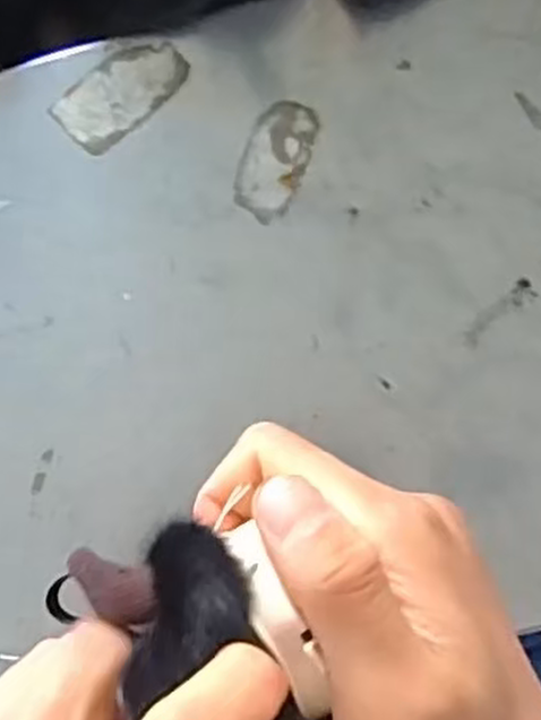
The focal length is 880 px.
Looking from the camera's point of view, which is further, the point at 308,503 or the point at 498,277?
the point at 498,277

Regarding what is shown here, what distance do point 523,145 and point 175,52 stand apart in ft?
0.414

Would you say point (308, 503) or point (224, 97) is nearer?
point (308, 503)

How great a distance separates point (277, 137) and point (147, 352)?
8.9 centimetres

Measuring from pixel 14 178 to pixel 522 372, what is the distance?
0.192 metres

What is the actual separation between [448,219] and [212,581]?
0.539ft

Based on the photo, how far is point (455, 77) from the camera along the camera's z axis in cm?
32.7

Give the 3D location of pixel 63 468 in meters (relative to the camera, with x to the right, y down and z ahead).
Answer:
(-0.073, 0.039, 0.303)

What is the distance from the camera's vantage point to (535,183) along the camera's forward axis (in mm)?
319

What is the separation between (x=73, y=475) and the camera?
302 mm

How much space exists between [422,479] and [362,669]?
0.113 m

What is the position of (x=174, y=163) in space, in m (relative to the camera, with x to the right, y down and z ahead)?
(-0.036, -0.070, 0.320)

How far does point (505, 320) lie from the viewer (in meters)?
0.313

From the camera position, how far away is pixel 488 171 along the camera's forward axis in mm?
321

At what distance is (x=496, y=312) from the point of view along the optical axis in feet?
1.029

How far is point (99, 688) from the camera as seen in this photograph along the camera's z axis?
0.660 ft

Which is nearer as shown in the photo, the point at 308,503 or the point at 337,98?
the point at 308,503

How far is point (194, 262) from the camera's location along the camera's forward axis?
31.5 centimetres

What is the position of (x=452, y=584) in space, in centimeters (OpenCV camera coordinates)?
(4.4, 5.6, 22.3)

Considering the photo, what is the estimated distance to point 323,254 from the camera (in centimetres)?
31.6

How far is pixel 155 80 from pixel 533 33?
0.133 meters
